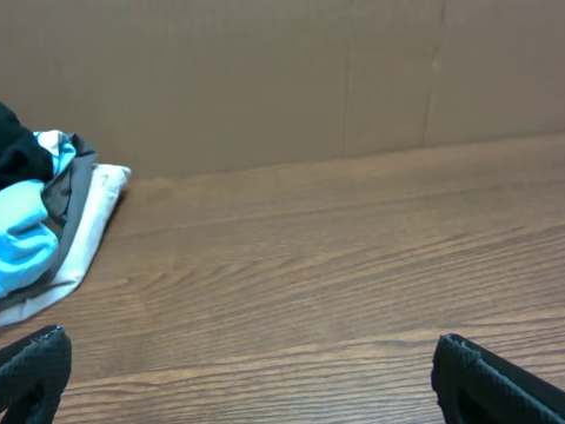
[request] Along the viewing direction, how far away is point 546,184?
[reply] 0.542 m.
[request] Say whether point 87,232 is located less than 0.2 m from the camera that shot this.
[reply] No.
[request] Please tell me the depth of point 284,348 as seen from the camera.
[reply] 0.308 m.
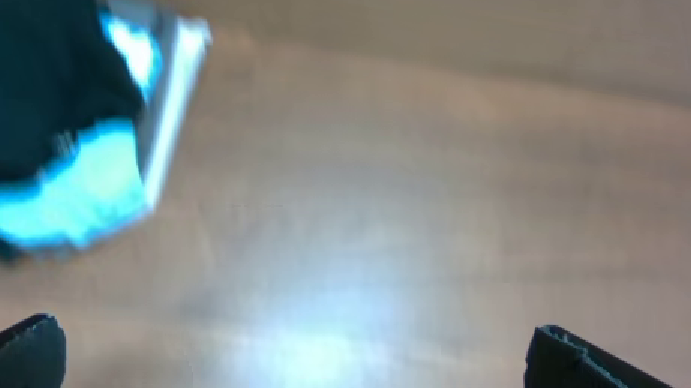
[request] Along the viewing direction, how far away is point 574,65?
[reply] 0.685 m.
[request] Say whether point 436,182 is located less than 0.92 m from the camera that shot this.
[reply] Yes.
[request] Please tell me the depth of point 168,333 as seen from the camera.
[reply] 0.468 m.
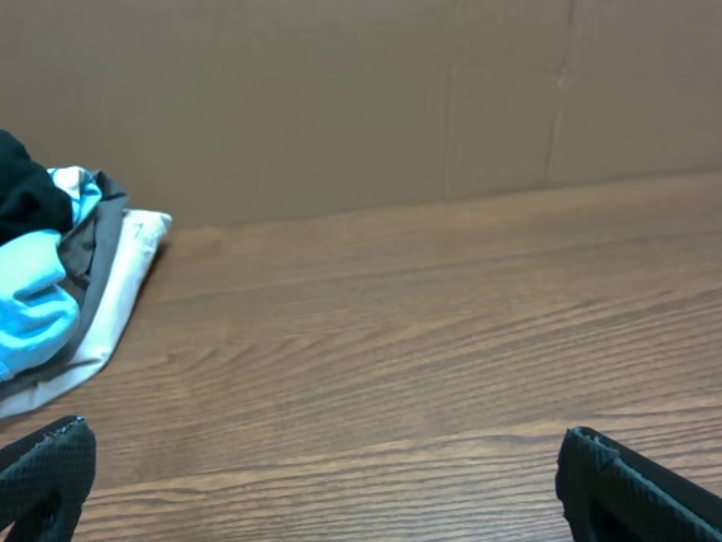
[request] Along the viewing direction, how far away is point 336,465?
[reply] 0.293 m.
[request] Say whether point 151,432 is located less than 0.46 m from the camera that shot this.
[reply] Yes.
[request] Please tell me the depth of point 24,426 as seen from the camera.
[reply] 0.323 m.
